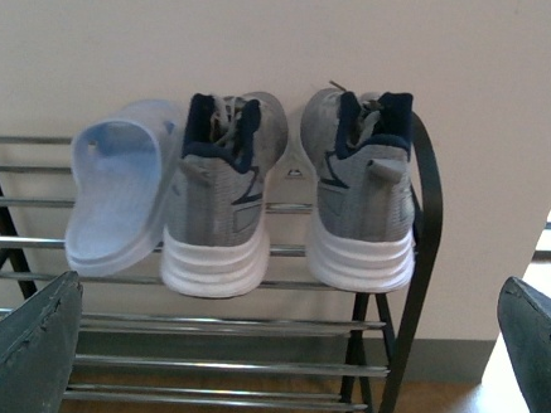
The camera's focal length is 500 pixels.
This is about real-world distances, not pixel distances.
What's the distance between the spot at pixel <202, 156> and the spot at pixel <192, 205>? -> 3.7 cm
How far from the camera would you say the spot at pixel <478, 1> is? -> 52.4 cm
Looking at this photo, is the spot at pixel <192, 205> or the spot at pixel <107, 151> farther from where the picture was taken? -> the spot at pixel <107, 151>
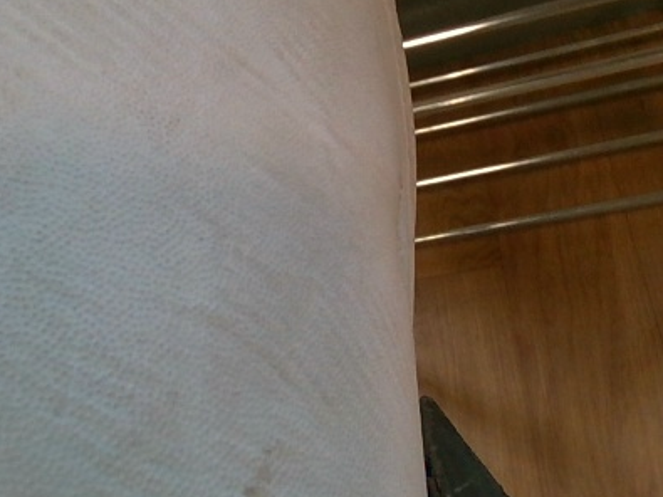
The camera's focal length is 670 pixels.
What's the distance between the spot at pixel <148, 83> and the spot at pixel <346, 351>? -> 3.4 cm
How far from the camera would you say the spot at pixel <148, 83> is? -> 6.8 cm
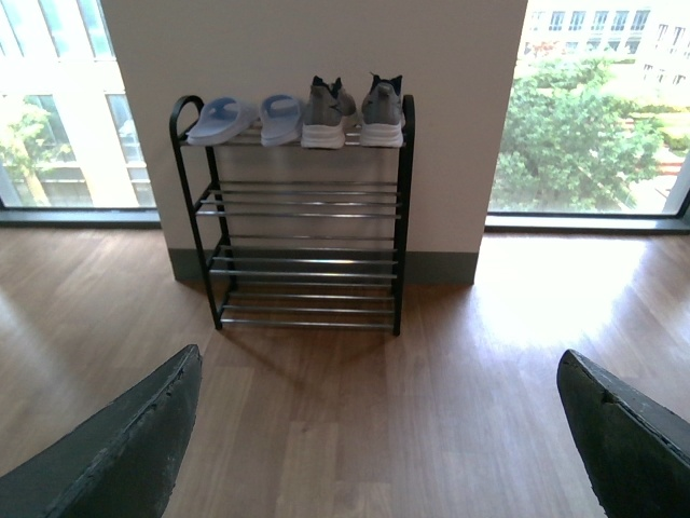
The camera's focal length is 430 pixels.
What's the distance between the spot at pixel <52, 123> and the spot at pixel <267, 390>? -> 135.5 cm
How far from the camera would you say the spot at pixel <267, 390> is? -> 95.4 cm
